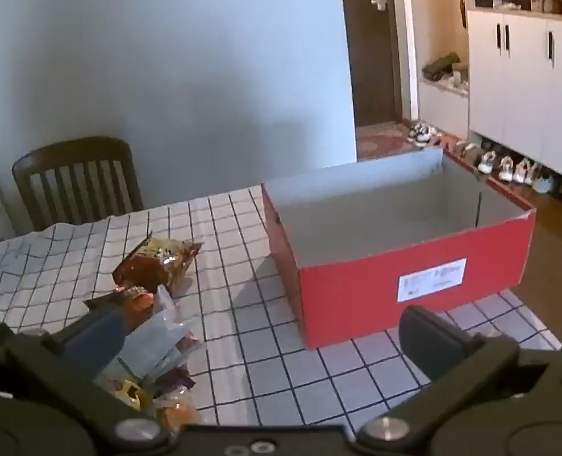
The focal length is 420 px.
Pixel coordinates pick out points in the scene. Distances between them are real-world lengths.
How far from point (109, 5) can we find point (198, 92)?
1.348ft

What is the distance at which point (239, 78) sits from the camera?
132.1 cm

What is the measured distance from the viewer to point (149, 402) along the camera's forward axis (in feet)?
1.24

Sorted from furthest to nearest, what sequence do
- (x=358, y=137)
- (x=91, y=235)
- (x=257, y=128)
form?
(x=358, y=137) > (x=257, y=128) > (x=91, y=235)

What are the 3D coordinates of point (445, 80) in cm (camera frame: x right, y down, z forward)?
(118.7, -104.2, 274.6)

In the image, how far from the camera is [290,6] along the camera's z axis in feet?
4.10

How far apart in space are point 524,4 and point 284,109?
1.84 m

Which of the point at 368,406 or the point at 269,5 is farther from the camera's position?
the point at 269,5

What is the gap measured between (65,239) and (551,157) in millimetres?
2256

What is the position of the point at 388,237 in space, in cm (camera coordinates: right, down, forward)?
(15.7, 1.4, 60.6)

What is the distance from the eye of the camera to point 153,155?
1364 mm

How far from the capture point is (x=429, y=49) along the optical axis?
289.6 cm

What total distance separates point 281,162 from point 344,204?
92.6 centimetres

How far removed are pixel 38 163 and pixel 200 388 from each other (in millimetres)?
1137

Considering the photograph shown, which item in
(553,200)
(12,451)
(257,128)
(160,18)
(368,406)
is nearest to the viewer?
(12,451)

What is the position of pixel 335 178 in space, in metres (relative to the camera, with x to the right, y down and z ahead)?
(0.076, -0.069, 0.582)

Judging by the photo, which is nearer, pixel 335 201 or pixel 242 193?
pixel 335 201

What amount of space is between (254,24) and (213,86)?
9.70 inches

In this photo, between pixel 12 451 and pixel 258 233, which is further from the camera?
pixel 258 233

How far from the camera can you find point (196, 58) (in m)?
1.25

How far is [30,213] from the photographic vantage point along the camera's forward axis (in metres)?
1.28

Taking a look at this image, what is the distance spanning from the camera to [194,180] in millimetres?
1446

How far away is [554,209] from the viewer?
6.351 ft
